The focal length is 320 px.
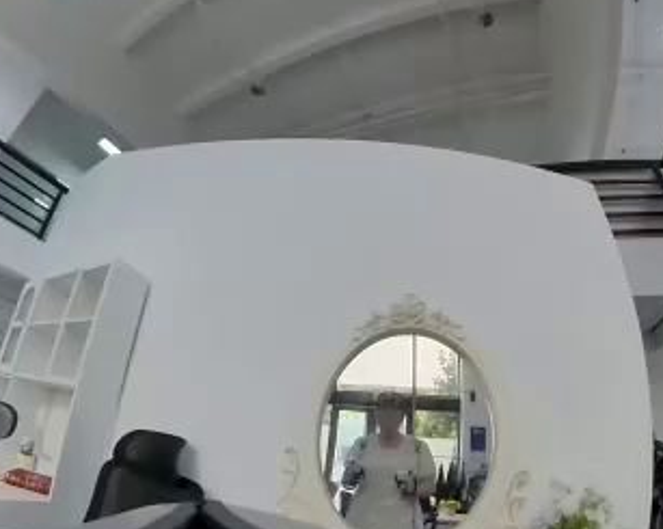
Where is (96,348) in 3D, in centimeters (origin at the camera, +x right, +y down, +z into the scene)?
(-99.8, 33.5, 112.1)

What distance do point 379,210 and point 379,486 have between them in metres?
0.917

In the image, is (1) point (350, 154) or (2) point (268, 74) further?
(2) point (268, 74)

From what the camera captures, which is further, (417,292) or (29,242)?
(29,242)

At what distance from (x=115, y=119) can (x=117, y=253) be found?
4391 millimetres

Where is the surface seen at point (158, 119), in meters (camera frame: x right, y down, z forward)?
(-2.754, -2.662, 5.094)

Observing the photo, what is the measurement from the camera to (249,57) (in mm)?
4725

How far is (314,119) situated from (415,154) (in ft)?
14.329

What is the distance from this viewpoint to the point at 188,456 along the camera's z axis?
0.963 m

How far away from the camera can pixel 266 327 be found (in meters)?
1.150

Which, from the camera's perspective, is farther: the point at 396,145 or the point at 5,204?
the point at 5,204

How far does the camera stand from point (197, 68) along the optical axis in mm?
4687

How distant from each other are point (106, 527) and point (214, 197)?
1812mm

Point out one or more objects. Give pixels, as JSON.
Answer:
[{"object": "mirror", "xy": [407, 439]}]

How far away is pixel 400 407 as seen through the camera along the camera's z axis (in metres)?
0.873

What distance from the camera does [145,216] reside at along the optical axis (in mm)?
1959

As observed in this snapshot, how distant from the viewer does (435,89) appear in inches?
183.33

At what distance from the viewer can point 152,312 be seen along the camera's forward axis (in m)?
1.428
